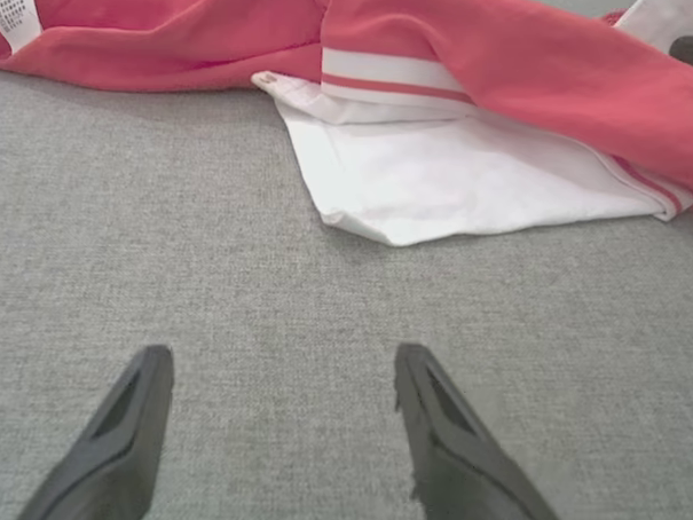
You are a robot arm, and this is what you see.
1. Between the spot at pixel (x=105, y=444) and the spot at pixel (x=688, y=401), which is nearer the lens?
The spot at pixel (x=105, y=444).
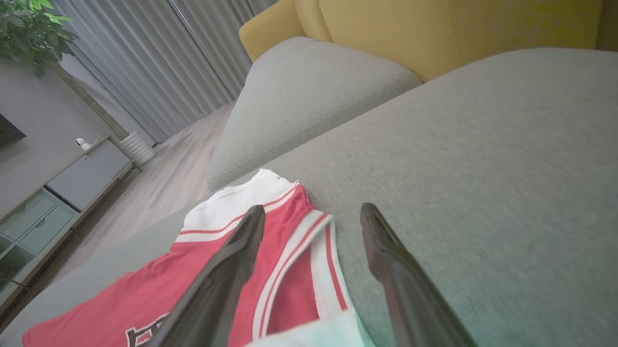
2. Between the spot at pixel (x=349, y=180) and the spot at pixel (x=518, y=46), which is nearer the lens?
The spot at pixel (x=349, y=180).
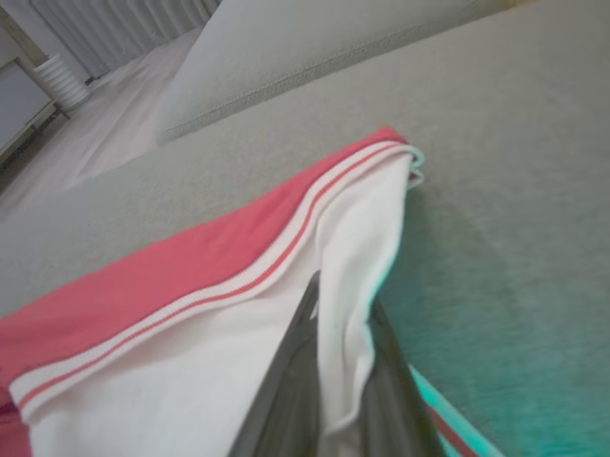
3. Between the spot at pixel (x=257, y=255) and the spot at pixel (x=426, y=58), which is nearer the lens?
The spot at pixel (x=257, y=255).
